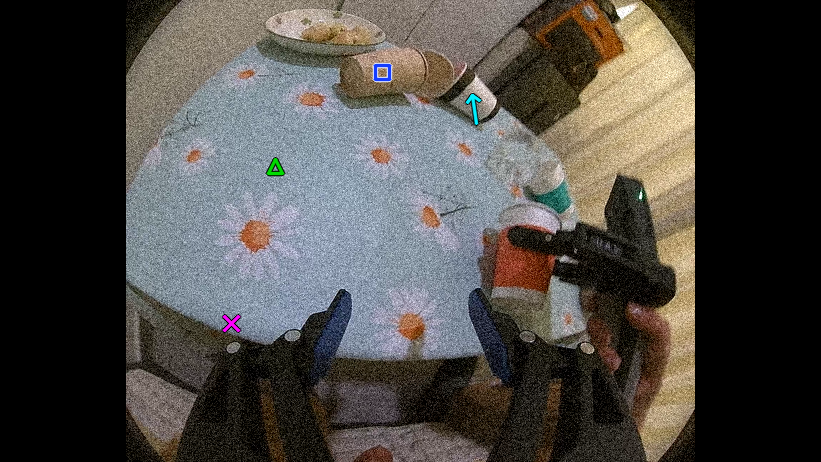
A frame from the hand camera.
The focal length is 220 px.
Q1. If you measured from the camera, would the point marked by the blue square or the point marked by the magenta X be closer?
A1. point marked by the magenta X

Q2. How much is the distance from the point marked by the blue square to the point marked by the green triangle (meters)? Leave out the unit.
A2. 0.145

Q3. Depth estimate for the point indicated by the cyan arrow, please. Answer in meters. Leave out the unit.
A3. 0.266

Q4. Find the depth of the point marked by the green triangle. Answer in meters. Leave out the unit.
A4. 0.145

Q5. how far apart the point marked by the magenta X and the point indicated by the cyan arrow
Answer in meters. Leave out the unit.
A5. 0.375

